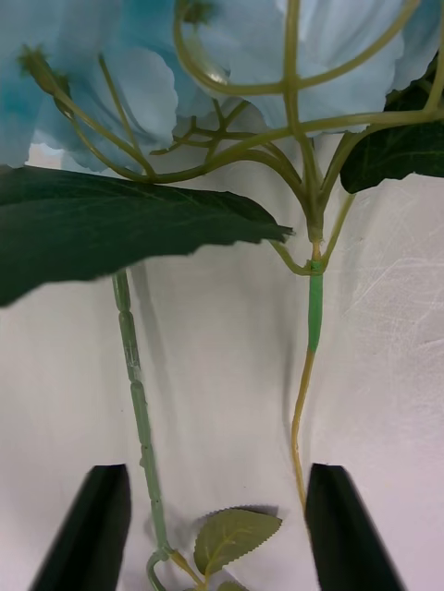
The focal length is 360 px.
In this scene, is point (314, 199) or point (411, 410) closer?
point (314, 199)

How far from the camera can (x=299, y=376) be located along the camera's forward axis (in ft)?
0.481

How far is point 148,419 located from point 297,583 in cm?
13.5

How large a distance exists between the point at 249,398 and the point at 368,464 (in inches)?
2.39

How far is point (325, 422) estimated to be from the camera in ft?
0.504

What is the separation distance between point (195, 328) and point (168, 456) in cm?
8.0

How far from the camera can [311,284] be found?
129 mm

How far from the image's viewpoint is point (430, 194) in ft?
0.357

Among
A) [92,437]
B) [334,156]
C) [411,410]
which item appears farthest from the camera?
[92,437]

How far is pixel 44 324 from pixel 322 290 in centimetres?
12.3

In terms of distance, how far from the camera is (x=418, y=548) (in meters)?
0.173

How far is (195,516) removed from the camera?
0.659 ft

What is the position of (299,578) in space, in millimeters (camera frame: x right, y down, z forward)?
(45, 162, 204)

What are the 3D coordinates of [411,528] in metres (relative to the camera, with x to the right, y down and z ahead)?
(0.090, 0.110, 0.169)

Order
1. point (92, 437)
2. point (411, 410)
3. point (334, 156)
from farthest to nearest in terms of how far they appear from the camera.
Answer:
point (92, 437) → point (411, 410) → point (334, 156)

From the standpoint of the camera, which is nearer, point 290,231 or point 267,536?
point 290,231

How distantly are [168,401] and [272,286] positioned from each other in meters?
0.076

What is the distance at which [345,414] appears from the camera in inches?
5.89

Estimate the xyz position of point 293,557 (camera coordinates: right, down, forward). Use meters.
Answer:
(0.041, 0.144, 0.197)

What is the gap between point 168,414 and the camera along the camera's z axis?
172 mm

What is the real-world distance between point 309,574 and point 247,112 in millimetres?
235

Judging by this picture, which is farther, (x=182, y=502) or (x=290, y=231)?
(x=182, y=502)

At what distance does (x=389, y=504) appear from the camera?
0.165 m
